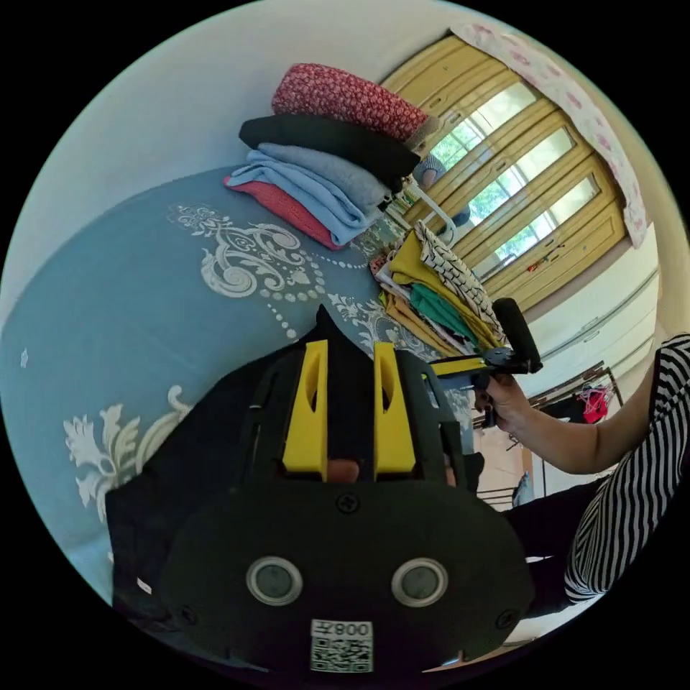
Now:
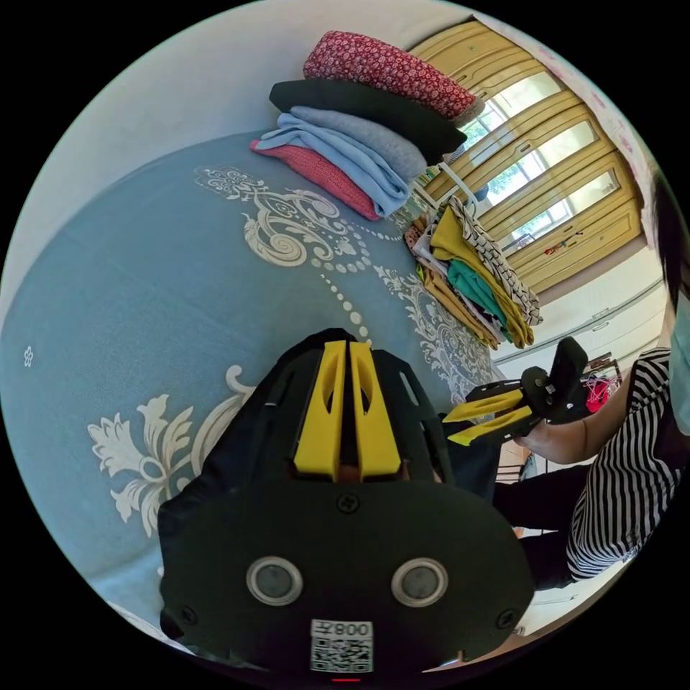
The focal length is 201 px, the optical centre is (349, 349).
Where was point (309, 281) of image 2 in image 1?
[256, 310]
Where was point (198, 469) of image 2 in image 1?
[139, 470]
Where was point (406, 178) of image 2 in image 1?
[362, 207]
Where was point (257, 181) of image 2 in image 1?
[223, 217]
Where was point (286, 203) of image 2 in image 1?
[246, 237]
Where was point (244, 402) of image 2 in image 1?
[181, 419]
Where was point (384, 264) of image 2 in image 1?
[340, 291]
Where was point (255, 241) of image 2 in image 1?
[209, 275]
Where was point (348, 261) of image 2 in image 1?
[300, 290]
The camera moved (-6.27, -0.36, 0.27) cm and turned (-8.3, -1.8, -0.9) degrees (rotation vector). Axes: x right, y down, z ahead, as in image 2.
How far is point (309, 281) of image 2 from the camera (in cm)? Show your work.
Same point in image 1: (256, 310)
Lens distortion: too large to triangulate
Depth by eye ≈ 22.5 cm
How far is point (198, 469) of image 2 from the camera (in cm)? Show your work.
Same point in image 1: (139, 470)
Lens distortion: too large to triangulate
Depth by eye ≈ 10.8 cm
